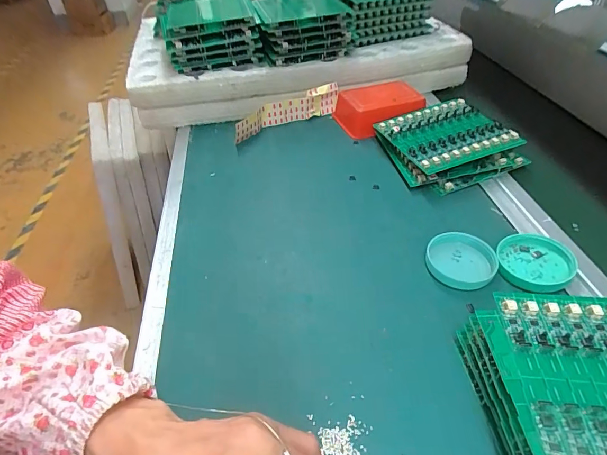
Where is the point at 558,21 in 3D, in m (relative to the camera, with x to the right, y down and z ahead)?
(0.471, -0.379, 0.702)

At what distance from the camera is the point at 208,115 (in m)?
0.603

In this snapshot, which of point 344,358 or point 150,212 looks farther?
point 150,212

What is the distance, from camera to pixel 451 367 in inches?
12.02

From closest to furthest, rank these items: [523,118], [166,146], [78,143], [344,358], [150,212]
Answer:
1. [344,358]
2. [523,118]
3. [166,146]
4. [150,212]
5. [78,143]

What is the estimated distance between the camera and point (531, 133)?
61.3cm

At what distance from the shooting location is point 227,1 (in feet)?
2.210

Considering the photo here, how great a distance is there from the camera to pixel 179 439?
0.215 meters

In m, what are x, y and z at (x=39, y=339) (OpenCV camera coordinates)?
(-0.180, 0.077, 0.260)

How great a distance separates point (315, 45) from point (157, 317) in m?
0.472

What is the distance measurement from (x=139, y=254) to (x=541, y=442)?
109.8cm

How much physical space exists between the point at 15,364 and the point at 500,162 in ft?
1.709

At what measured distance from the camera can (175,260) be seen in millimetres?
390

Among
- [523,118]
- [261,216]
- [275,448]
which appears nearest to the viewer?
[275,448]

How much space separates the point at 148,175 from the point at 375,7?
67.0 cm

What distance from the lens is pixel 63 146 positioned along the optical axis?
2.085 metres

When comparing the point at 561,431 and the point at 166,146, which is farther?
the point at 166,146

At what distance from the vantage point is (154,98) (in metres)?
0.558

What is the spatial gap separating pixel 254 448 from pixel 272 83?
1.691 ft

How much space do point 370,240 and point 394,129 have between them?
19.2cm

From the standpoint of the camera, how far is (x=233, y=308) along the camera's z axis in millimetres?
349

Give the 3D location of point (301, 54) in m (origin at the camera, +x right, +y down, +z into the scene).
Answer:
(-0.003, -0.269, 0.593)

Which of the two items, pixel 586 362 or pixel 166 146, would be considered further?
pixel 166 146
